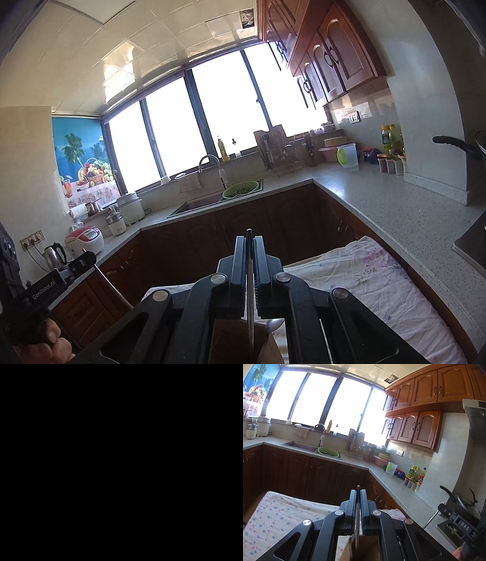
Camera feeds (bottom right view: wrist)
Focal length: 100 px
Of the dotted cloth at (277, 517) and point (371, 430), the more distant from the viewpoint is point (371, 430).
The depth of point (378, 483) is 101.4 cm.
Along the camera's viewing axis, point (296, 438) is 139.5 cm out.
The vector from point (371, 430) to the dotted cloth at (277, 517) has a length of 194.2 cm.
Of point (296, 458) and point (349, 483), the one nearer the lens is point (296, 458).
Out of point (279, 455) and point (400, 395), closest to the camera is point (279, 455).
